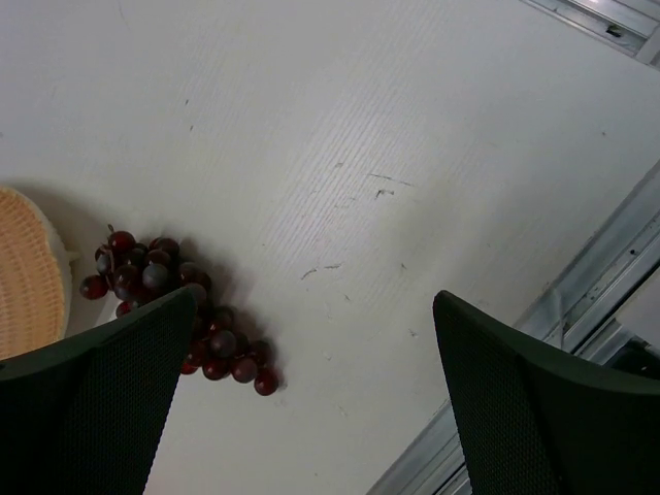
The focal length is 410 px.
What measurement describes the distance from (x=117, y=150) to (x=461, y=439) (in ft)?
1.233

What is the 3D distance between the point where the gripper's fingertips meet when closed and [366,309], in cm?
15.9

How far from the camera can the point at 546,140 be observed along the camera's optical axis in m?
0.245

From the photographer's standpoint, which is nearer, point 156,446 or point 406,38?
point 156,446

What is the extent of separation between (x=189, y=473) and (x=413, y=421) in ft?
0.783

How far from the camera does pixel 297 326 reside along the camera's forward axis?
32.7 centimetres

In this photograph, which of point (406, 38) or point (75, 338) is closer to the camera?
point (75, 338)

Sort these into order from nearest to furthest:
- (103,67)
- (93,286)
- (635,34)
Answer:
(635,34) → (93,286) → (103,67)

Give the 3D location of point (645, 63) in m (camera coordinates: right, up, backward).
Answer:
(0.178, 0.108, -0.226)

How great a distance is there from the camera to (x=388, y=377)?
0.305 m

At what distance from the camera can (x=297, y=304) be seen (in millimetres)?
324

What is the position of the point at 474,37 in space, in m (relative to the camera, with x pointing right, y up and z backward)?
(0.091, 0.136, -0.252)

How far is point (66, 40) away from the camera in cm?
37.5

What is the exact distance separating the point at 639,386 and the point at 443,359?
74mm

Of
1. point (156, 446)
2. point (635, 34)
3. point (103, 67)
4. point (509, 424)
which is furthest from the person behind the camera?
point (103, 67)

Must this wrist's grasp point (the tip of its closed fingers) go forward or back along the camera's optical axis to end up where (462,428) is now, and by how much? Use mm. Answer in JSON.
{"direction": "back", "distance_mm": 30}

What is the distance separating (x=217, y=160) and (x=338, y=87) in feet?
0.384

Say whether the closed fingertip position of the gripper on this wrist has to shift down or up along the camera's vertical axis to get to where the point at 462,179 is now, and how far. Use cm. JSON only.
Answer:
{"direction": "up", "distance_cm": 6.5}

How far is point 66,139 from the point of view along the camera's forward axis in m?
0.391

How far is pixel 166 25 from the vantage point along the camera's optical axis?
333mm

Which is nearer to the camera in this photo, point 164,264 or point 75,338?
point 75,338

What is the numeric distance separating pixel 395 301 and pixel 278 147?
14.6 cm

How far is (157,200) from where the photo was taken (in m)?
0.360

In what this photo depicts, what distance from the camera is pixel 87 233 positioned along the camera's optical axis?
1.298 feet

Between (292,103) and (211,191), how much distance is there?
0.100 m

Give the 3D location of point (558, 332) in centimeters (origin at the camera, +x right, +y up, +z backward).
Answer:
(15.0, -5.2, -26.3)

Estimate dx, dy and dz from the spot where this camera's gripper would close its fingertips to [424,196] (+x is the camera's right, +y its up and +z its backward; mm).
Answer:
(70, 56, -127)
